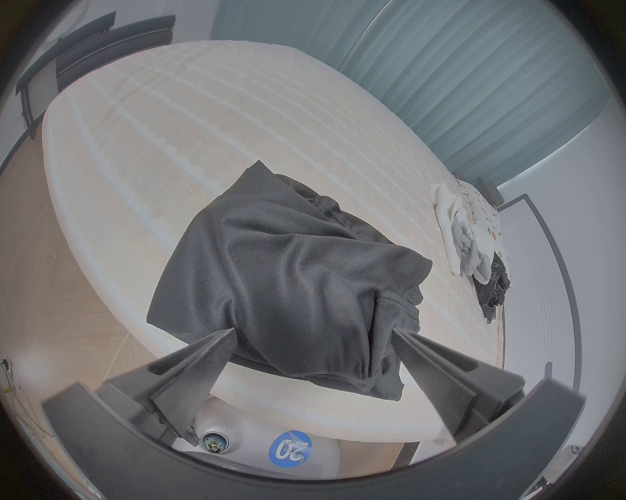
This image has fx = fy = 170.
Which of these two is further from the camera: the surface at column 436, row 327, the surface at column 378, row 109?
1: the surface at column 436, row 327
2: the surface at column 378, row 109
2
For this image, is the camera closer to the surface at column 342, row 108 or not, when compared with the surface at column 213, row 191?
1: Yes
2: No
2
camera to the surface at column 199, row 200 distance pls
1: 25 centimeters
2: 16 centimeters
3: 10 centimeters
2
